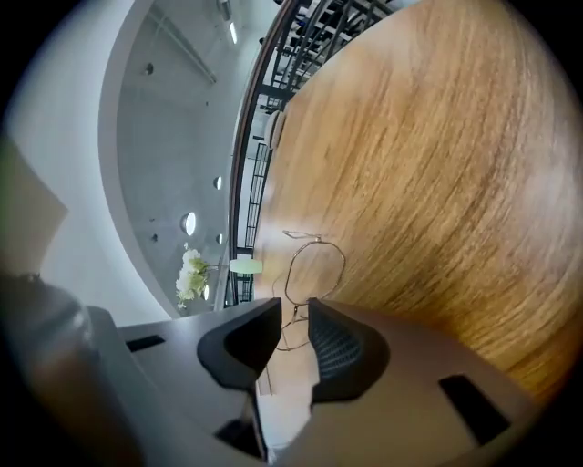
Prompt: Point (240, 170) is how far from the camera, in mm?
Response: 843 millimetres

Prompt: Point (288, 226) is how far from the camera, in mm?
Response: 264 millimetres

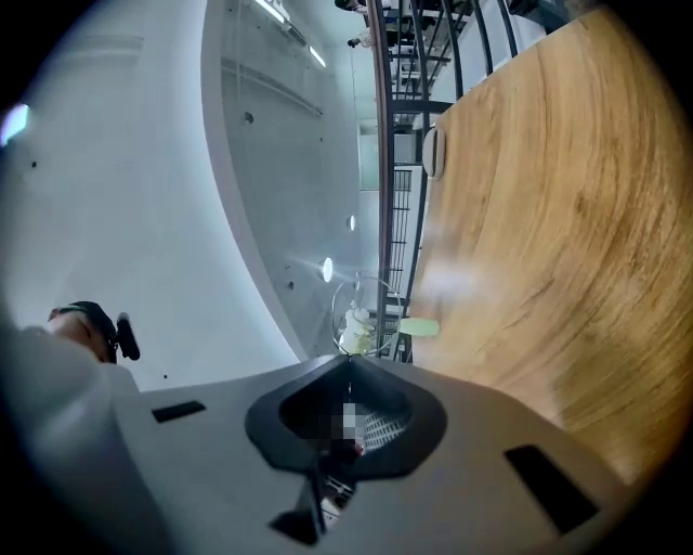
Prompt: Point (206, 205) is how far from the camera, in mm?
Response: 1039 millimetres

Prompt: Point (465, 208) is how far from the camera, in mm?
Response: 321 millimetres

